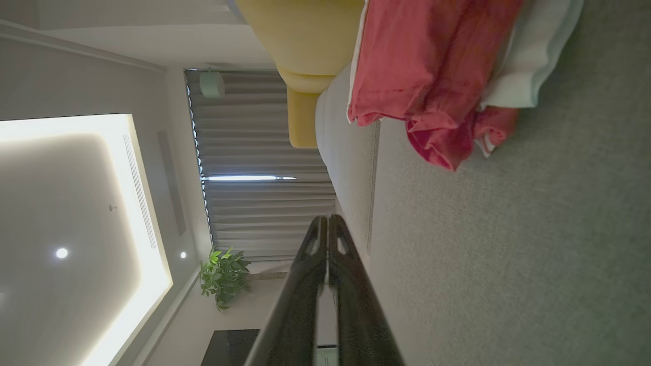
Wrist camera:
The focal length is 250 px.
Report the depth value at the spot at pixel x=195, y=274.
around 3.90 m
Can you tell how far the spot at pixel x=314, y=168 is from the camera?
around 3.75 m
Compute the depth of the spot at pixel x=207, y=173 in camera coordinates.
around 3.69 m
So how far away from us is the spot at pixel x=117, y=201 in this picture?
around 2.56 m
